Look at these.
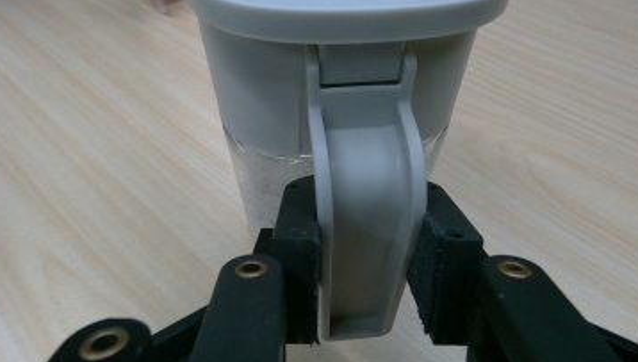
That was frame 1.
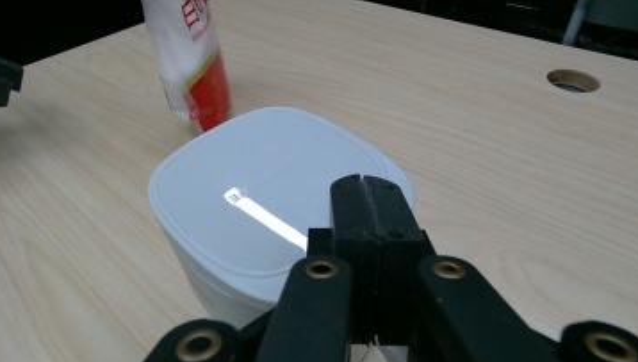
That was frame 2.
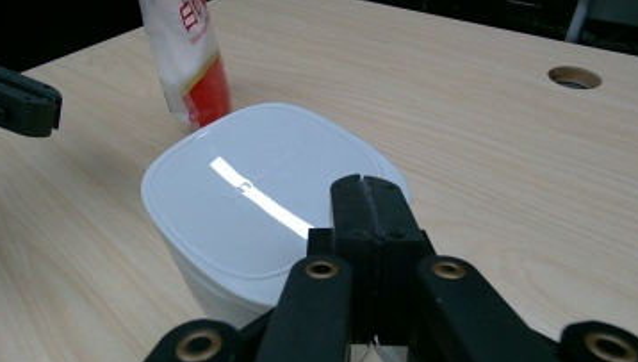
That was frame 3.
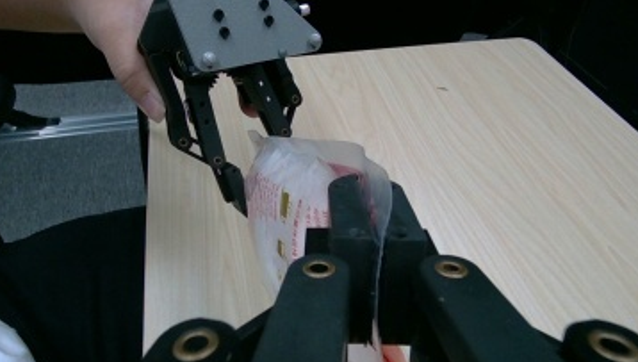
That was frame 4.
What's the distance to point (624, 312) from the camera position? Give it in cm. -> 32.7
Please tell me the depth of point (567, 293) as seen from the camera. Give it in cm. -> 33.7
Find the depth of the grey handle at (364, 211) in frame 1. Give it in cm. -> 8.4
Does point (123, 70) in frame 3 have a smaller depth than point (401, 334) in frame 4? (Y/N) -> N
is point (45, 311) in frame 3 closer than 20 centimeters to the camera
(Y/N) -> N
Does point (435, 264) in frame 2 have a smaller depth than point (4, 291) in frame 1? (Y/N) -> Y
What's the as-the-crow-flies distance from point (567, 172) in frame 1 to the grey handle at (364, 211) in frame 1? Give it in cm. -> 16.1
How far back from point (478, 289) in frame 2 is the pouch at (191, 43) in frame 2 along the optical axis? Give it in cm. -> 23.2
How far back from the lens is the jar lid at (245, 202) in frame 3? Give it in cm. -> 11.4
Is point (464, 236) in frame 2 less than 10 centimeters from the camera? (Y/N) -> N
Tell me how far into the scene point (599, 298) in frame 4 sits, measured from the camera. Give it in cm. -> 33.5
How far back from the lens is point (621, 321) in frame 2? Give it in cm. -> 20.6
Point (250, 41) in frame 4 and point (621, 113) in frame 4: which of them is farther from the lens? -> point (621, 113) in frame 4
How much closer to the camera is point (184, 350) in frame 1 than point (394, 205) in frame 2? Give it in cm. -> 2.1
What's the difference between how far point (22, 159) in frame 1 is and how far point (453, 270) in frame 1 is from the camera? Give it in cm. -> 12.4
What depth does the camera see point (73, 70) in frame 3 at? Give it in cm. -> 48.6
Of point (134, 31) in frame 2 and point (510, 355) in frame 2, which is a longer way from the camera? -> point (134, 31) in frame 2
